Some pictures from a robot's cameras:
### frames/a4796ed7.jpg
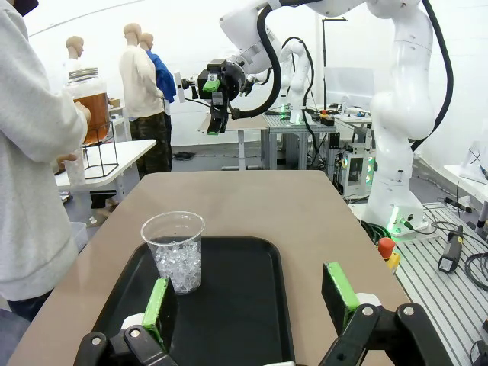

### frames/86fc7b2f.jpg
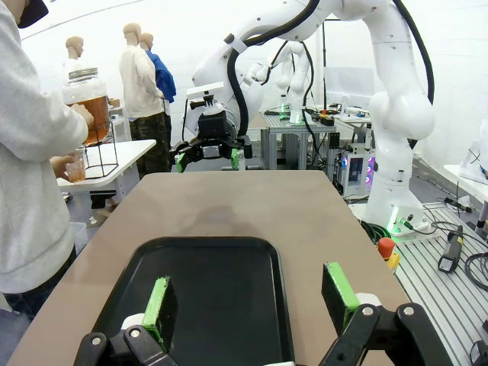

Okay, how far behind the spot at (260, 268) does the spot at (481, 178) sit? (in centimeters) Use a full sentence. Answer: The depth gap between the spot at (260, 268) and the farther spot at (481, 178) is 30.2 centimetres.
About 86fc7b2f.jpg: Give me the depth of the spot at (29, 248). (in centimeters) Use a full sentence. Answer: Looking through the camera, the spot at (29, 248) is about 40.9 centimetres away.
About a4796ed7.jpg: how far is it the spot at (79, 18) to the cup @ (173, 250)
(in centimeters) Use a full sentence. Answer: The estimated distance from the cup @ (173, 250) to the spot at (79, 18) is 428.3 centimetres.
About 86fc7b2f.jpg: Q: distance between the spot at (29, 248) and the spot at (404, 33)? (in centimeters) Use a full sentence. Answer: The segment joining the spot at (29, 248) and the spot at (404, 33) has a length of 92.8 centimetres.
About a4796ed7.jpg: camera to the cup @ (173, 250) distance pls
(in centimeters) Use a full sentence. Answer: The camera sees the cup @ (173, 250) at a depth of 35.7 centimetres.
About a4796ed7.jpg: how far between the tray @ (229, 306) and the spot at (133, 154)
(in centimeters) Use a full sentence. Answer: A straight line from the tray @ (229, 306) to the spot at (133, 154) would be 88.2 centimetres long.
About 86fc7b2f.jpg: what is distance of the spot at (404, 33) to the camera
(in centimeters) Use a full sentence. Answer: From the lens, the spot at (404, 33) is about 49.8 centimetres away.
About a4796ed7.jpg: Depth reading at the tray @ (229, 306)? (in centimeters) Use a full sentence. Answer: The estimated depth of the tray @ (229, 306) from the camera is 37.7 centimetres.
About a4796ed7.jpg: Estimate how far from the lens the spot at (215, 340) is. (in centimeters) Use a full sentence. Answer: The distance between the lens and the spot at (215, 340) is 32.0 centimetres.
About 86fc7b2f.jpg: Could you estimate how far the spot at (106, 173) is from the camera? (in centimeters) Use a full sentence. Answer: Measured from the camera, the spot at (106, 173) is 88.0 centimetres away.
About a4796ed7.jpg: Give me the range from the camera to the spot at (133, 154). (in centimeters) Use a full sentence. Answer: Measured from the camera, the spot at (133, 154) is 107.6 centimetres away.
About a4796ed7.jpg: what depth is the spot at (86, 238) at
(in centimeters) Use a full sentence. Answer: The estimated depth of the spot at (86, 238) from the camera is 130.6 centimetres.
